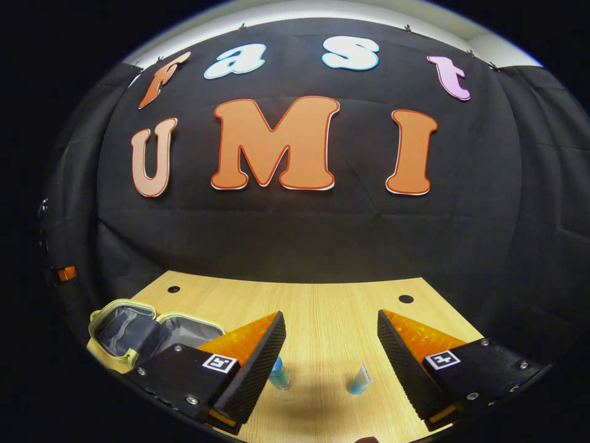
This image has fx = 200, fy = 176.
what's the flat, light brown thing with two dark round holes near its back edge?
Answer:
it's a wooden table.
Check if the spot at (x=279, y=375) is closer to camera than the table at (x=324, y=301).
Answer:
Yes.
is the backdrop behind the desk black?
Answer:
yes, it's a black cloth backdrop.
Estimate how far pixel (x=397, y=354) lies from pixel (x=447, y=284) in the physical scene.
Answer:
Roughly 847 millimetres.
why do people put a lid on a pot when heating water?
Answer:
a lid keeps the heat in so the water boils faster.
Pixel (x=158, y=261) and pixel (x=359, y=151): which one is nearer to the camera?
Answer:
Pixel (x=359, y=151).
Judging from the image, how far is pixel (x=267, y=127) from the spot at (x=279, y=375)?
Answer:
Roughly 634 millimetres.
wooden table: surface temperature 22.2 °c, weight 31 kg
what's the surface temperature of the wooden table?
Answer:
22.2 °c
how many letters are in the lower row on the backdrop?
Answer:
there are three letters in the lower row.
